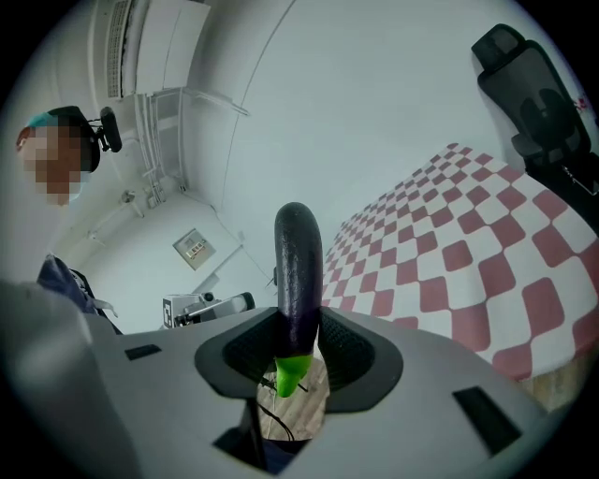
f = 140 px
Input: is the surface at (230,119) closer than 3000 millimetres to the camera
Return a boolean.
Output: True
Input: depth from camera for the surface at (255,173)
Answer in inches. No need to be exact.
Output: 53
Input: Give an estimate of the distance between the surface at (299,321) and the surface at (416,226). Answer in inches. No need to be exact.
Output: 21
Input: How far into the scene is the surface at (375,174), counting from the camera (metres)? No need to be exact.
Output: 0.84
